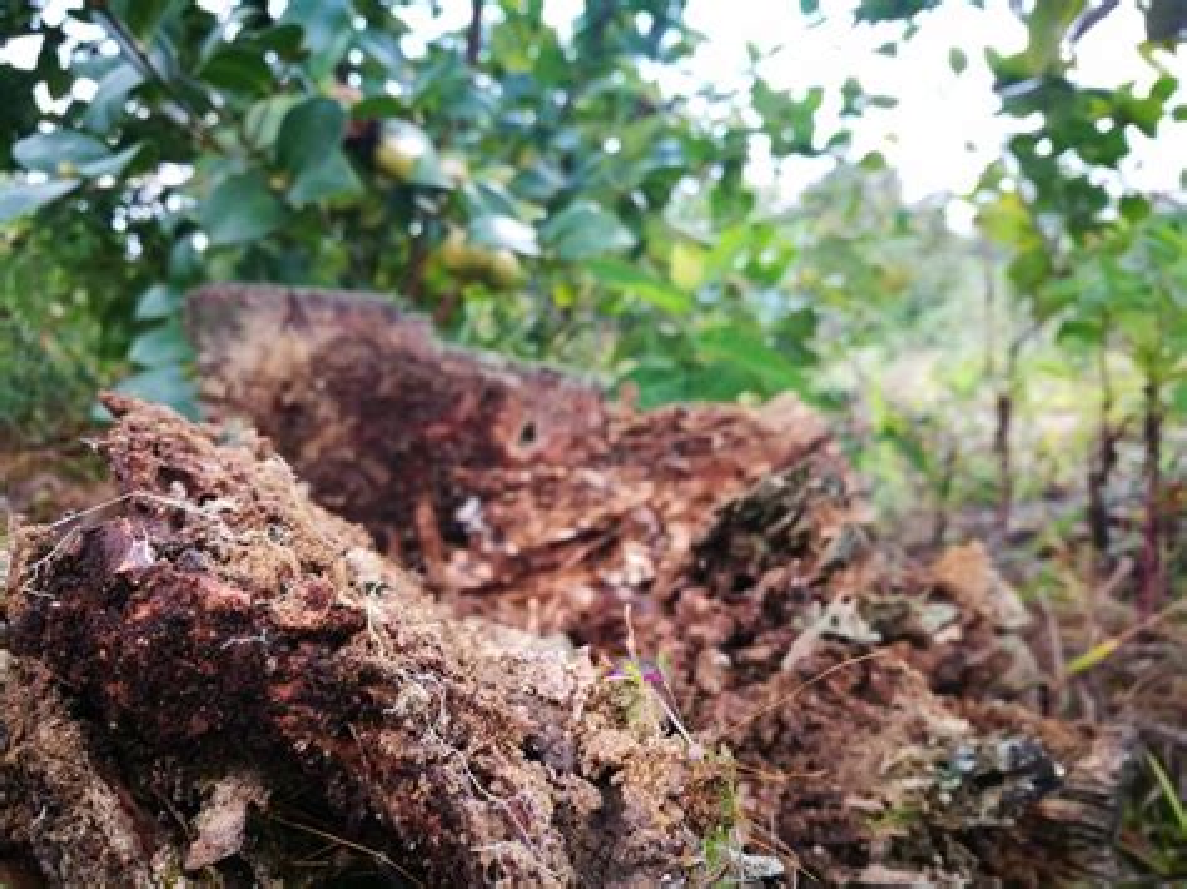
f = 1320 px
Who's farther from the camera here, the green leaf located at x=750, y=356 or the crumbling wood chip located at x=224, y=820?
It's the green leaf.
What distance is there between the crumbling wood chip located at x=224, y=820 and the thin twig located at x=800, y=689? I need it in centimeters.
Just about 19.9 centimeters.
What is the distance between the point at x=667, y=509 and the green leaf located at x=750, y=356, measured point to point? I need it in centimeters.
It comes to 15.4 centimeters.
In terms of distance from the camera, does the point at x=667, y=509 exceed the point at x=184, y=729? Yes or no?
yes
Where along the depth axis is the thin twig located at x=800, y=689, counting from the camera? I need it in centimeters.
About 46.9 centimeters from the camera.
